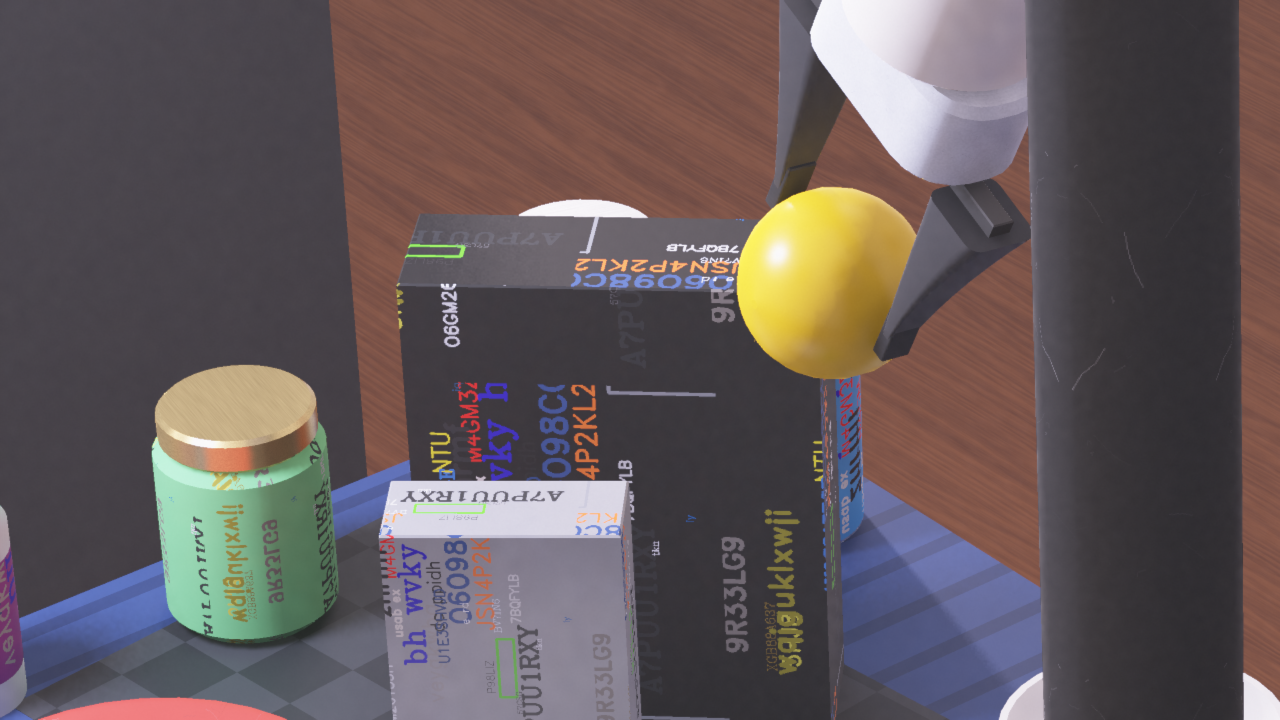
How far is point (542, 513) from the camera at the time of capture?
196.4cm

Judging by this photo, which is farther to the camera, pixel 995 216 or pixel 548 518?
pixel 548 518

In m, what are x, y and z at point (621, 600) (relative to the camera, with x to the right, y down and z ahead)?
(-0.007, 0.086, 1.962)

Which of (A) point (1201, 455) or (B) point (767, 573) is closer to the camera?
(A) point (1201, 455)

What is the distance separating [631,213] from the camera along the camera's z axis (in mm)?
2324

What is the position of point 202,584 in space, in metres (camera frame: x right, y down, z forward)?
(-0.178, 0.092, 2.230)

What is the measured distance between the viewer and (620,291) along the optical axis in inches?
81.55

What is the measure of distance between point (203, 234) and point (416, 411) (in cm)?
53.3

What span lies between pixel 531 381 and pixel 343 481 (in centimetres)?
65.1

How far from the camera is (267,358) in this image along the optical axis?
2.67 metres

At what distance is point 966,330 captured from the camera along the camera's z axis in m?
4.34

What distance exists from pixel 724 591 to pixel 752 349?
0.11 meters

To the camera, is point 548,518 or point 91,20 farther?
point 91,20

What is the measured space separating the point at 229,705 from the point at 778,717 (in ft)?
0.72

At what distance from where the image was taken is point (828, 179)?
14.991ft

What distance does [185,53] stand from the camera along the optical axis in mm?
2573

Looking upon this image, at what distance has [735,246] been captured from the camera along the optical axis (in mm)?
2095
